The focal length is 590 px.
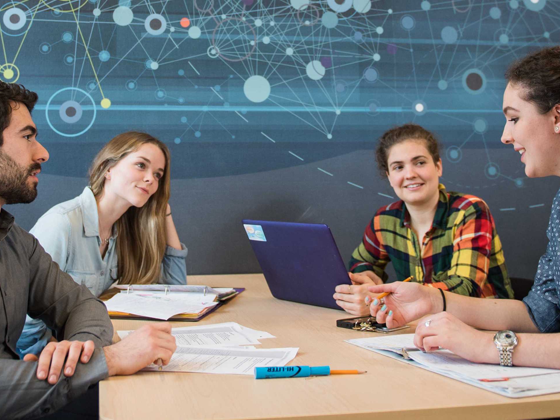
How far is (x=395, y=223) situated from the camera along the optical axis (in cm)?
237

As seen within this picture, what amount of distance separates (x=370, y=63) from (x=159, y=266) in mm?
1377

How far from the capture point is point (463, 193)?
296cm

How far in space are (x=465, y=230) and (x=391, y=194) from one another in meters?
0.75

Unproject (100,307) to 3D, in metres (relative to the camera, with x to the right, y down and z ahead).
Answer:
(-0.45, 0.25, 1.43)

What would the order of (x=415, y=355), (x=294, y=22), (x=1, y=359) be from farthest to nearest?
1. (x=294, y=22)
2. (x=415, y=355)
3. (x=1, y=359)

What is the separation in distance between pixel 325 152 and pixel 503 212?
3.02ft

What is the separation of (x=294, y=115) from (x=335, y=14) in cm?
51

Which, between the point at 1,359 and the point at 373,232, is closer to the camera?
the point at 1,359

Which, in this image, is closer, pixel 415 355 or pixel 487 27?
pixel 415 355

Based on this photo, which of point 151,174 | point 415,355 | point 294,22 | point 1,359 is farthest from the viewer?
point 294,22

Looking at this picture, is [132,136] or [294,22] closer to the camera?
[132,136]

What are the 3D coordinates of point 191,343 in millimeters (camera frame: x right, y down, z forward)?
(-200, 300, 1315)

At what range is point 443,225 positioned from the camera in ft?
7.37

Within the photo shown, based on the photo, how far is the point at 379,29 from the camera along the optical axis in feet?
9.29

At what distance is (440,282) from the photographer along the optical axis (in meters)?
1.95

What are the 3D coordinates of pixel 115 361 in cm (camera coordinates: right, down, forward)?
(-31, 28, 106)

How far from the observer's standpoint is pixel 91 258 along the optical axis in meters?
2.00

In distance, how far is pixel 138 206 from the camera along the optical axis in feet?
7.39

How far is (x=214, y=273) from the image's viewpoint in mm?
2618

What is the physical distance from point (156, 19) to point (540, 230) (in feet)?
6.79

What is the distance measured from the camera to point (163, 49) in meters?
2.54

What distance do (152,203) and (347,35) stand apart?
4.00ft
